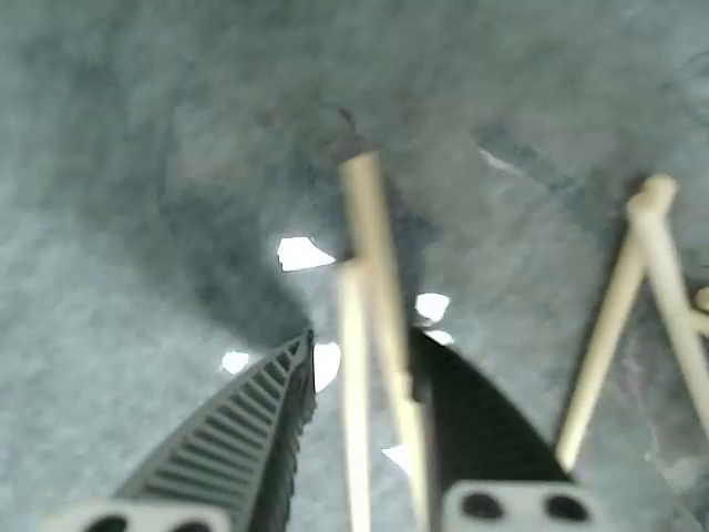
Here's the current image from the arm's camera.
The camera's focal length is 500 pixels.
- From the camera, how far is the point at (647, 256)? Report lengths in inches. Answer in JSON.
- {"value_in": 4.2}
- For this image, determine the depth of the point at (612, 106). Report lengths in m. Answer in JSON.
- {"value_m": 0.088}
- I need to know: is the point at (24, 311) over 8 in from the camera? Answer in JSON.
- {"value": false}
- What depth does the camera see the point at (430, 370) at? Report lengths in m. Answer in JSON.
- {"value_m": 0.105}
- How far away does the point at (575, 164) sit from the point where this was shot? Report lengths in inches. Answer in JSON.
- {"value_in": 3.7}
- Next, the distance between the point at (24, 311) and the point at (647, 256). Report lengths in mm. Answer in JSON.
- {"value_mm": 122}
